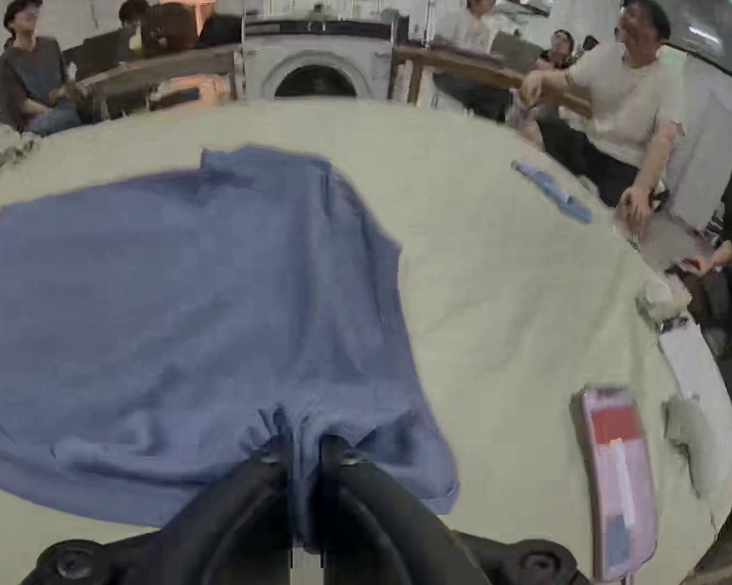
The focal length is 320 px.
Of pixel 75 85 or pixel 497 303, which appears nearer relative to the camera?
pixel 497 303

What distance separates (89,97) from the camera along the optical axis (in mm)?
997

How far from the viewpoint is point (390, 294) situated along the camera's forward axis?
266 mm

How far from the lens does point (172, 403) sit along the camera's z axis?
171 mm

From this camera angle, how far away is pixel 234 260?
27.3 centimetres

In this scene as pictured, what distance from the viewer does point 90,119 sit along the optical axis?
1050mm

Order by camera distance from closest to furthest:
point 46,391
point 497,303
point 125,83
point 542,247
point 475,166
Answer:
point 46,391 → point 497,303 → point 542,247 → point 475,166 → point 125,83

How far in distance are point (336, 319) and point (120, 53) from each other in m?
1.786

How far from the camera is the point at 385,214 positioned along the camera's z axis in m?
0.361

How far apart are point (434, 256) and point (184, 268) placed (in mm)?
247

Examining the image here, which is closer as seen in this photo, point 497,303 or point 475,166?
point 497,303

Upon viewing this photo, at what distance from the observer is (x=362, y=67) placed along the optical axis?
1.055 metres

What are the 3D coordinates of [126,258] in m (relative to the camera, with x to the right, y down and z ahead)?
(-0.239, -0.037, 0.255)

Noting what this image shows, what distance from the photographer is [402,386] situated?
0.689 ft

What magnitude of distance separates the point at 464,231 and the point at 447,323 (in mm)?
149

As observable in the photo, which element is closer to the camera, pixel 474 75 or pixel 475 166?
pixel 475 166

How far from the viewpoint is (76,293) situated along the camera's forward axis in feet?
0.702

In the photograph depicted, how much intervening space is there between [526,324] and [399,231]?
0.162 metres

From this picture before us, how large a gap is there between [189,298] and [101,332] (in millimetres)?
84

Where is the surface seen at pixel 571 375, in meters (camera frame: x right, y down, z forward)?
(0.188, 0.071, 0.245)

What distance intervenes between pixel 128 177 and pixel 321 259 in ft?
1.113

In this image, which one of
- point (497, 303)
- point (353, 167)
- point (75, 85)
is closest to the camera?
point (497, 303)

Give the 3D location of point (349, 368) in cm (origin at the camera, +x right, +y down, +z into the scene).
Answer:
(-1.1, 5.2, 21.3)
